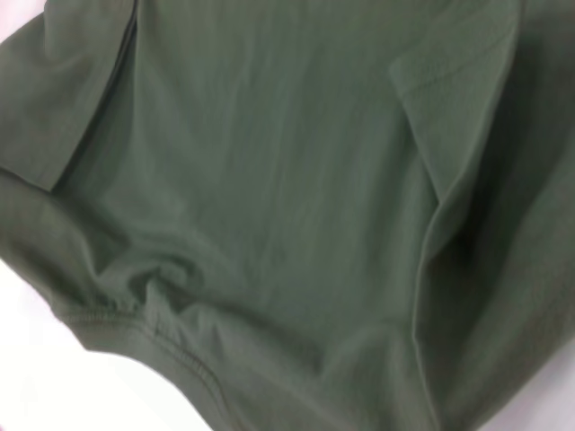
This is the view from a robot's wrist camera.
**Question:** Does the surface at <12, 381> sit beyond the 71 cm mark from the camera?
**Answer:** no

